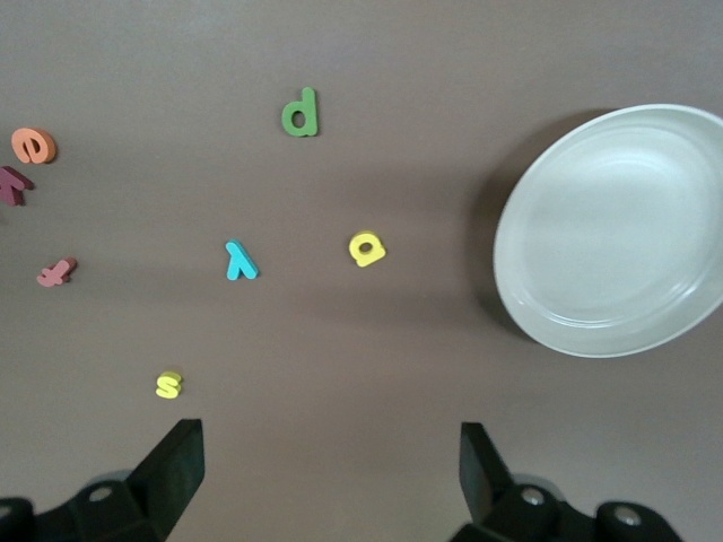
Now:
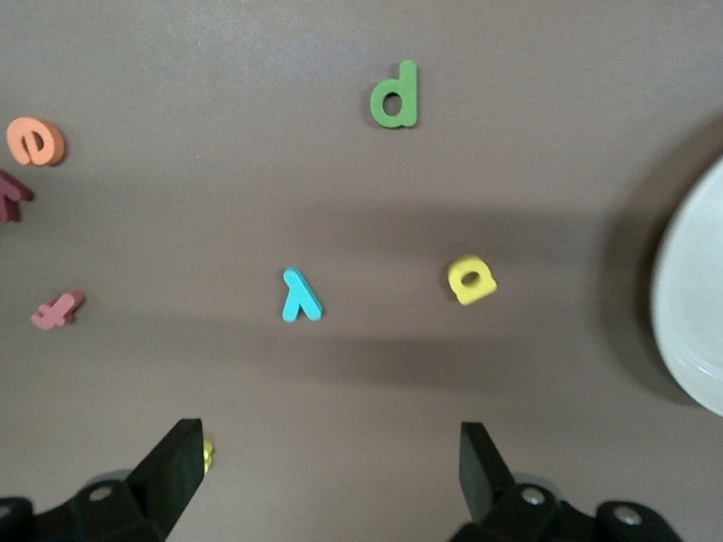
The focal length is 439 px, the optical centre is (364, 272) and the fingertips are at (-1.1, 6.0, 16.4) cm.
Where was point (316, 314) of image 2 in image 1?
[253, 275]
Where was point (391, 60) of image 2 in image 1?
[296, 86]
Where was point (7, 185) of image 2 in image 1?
[13, 178]
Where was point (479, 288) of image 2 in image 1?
[372, 255]
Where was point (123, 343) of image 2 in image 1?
[108, 298]
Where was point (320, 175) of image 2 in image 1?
[249, 171]
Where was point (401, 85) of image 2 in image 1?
[304, 105]
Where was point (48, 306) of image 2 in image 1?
[48, 269]
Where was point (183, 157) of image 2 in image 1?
[146, 157]
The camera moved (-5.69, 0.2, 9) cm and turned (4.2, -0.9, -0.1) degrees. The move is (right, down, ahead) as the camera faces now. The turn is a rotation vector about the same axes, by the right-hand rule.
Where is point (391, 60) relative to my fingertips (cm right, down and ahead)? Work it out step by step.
In image 1: (296, 86)
Lens distortion: small
With the camera's turn undone = (296, 86) rotated by (-4.2, 0.9, 0.1) degrees = (305, 123)
Disparity in x = 305 - 391 = -86 px
Pixels from centre = 305 - 364 = -59 px
Depth = (focal length * move right - pixels from centre * move ahead) / disparity = (439 * (-5.69) - (-59) * 9) / (-86) = (-2497.91 - (-531)) / (-86) = -1966.91 / (-86) = 22.9 cm
Right of the camera = (x - centre x) * depth / focal length = (391 - 364) * 22.9 / 439 = 1.4 cm
Down from the camera = (y - centre y) * depth / focal length = (60 - 272) * 22.9 / 439 = -11.1 cm
Offset = (right, down, depth) - fingertips = (1.4, -11.1, 22.9) - (-1.1, 6.0, 16.4) = (2.5, -17.1, 6.5) cm
Between the fingers? no
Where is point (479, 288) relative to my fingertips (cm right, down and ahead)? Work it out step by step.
In image 1: (372, 255)
Lens distortion: small
With the camera's turn undone = (372, 255) rotated by (-4.2, 0.9, 0.1) degrees = (379, 287)
Disparity in x = 379 - 479 = -100 px
Pixels from centre = 379 - 364 = 15 px
Depth = (focal length * move right - pixels from centre * move ahead) / disparity = (439 * (-5.69) - 15 * 9) / (-100) = (-2497.91 - 135) / (-100) = -2632.91 / (-100) = 26.3 cm
Right of the camera = (x - centre x) * depth / focal length = (479 - 364) * 26.3 / 439 = 6.9 cm
Down from the camera = (y - centre y) * depth / focal length = (288 - 272) * 26.3 / 439 = 1.0 cm
Offset = (right, down, depth) - fingertips = (6.9, 1.0, 26.3) - (-1.1, 6.0, 16.4) = (8.0, -5.0, 9.9) cm
Between the fingers? no
